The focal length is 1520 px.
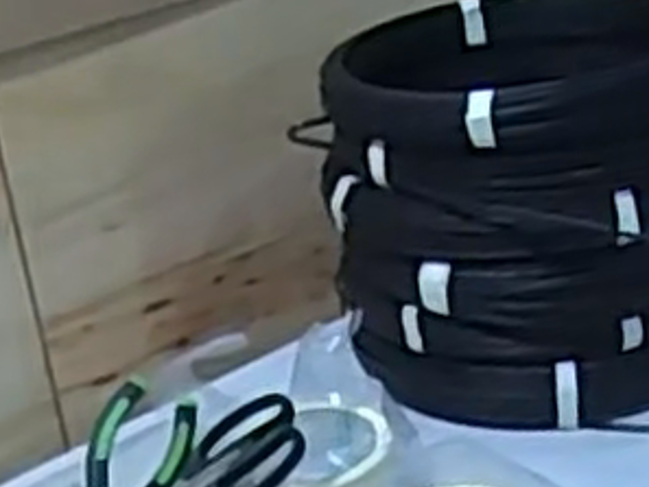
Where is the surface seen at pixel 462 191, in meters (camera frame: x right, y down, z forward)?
(0.083, -0.032, 0.914)

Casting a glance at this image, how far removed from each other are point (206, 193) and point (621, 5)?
355 mm

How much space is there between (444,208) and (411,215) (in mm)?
26

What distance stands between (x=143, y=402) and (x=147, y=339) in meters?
0.28

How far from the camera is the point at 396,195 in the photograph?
37.50 inches

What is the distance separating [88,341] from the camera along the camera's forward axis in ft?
3.84

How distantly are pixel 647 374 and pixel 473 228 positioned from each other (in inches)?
6.19

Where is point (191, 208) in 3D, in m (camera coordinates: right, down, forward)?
(-0.101, -0.027, 1.182)

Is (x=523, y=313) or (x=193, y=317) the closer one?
(x=523, y=313)

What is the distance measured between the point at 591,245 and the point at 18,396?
47.0 centimetres

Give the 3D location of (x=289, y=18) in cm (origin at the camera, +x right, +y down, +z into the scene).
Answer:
(-2.6, -17.2, 116.9)

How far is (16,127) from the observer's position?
3.604ft

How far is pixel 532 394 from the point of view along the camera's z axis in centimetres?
96.6

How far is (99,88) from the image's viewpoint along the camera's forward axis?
112.1 cm

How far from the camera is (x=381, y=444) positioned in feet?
3.00

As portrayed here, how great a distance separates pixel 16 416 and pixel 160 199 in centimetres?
19.1

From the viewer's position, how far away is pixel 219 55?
115.6cm

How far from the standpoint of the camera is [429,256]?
95.2cm

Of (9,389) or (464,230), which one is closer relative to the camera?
(464,230)

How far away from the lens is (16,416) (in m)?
1.16
